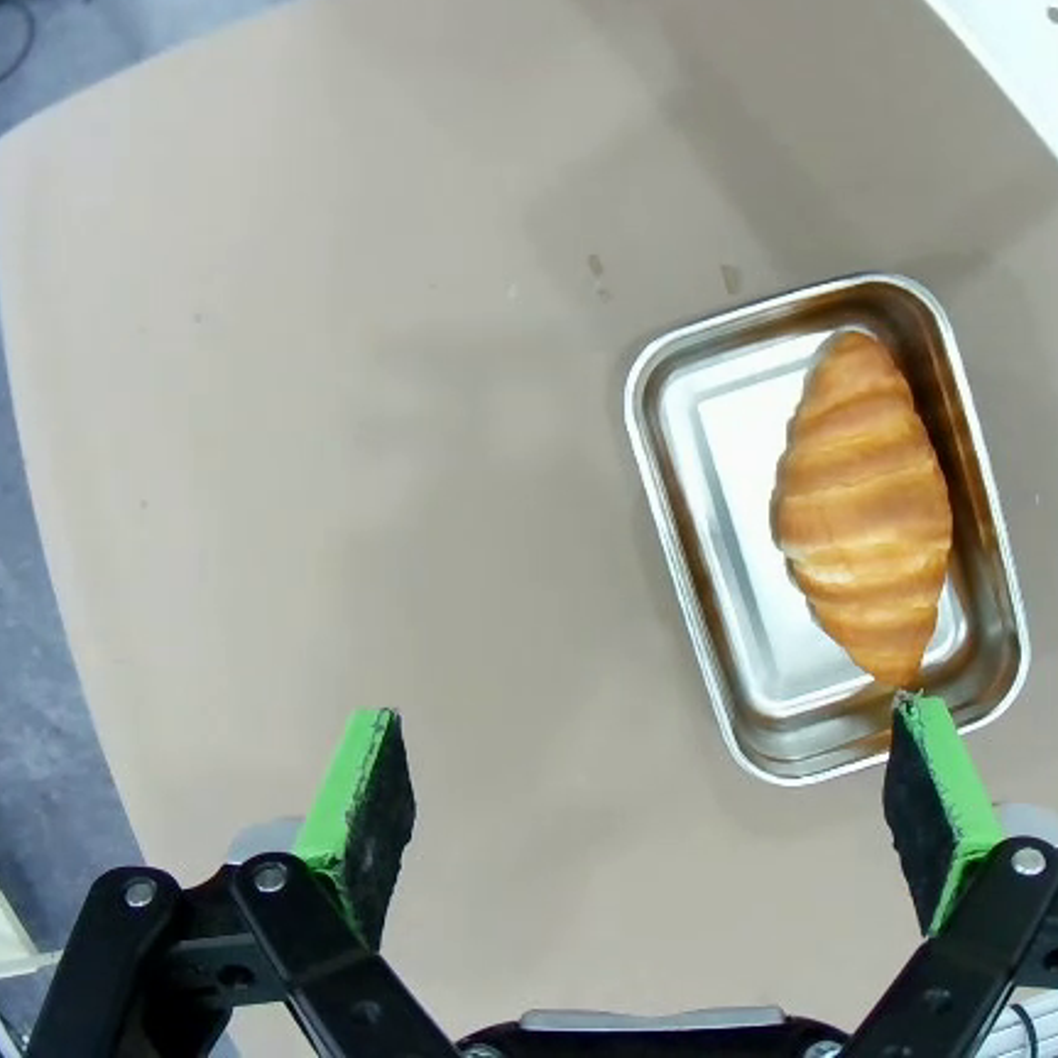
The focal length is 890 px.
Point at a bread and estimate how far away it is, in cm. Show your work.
Pixel: (860, 508)
Edge pixels: (844, 647), (886, 351)
Apparent span = √((886 − 844)² + (647 − 351)²) = 299 px
True span ≈ 12.1 cm
Depth = focal length × true span ÷ apparent span = 890 × 12.1 ÷ 299 = 36.0 cm
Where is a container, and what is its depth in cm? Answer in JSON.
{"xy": [713, 385], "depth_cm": 36.8}
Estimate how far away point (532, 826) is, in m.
0.396
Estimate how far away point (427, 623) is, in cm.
38.9
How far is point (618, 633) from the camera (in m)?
0.385
